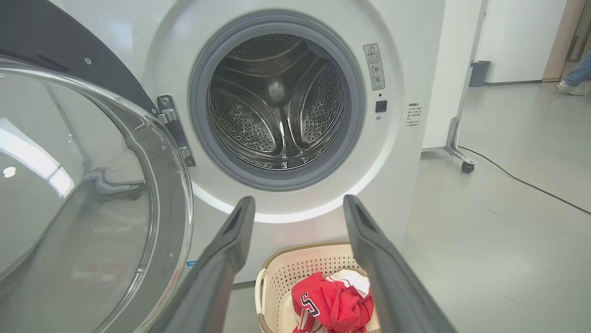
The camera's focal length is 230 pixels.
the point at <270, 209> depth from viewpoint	54.2 centimeters
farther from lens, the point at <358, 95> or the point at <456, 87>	The point at <456, 87>
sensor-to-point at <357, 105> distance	42.9 centimeters
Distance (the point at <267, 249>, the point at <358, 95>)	42.8 centimeters
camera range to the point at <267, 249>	59.5 centimeters
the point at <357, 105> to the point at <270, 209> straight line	30.0 centimeters
